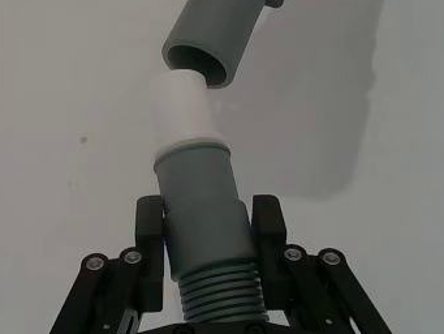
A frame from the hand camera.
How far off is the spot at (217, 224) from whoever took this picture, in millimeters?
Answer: 153 millimeters
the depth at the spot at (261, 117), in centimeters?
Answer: 31.0 centimeters
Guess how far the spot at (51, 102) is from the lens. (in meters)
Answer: 0.373 meters
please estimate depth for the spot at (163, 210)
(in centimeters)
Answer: 16.3 centimeters
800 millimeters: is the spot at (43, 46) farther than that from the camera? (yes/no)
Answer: no
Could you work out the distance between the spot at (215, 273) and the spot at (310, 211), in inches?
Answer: 5.5 inches
